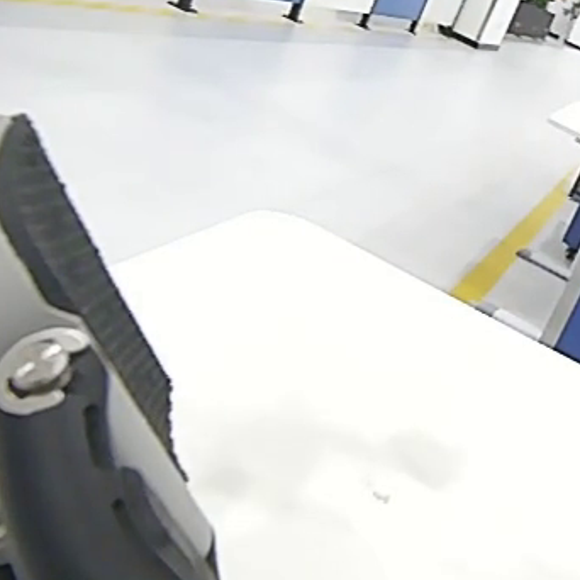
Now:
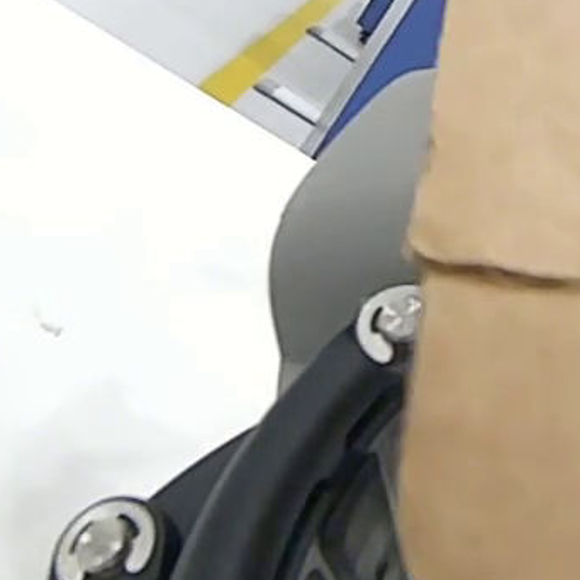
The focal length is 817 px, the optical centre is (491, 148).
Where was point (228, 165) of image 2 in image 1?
[492, 365]
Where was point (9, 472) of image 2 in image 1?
out of view
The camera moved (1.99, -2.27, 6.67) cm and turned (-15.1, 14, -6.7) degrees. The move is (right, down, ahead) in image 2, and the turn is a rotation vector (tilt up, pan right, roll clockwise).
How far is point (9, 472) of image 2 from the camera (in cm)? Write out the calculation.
In image 1: out of view, so can't triangulate
Estimated depth: about 29.9 cm
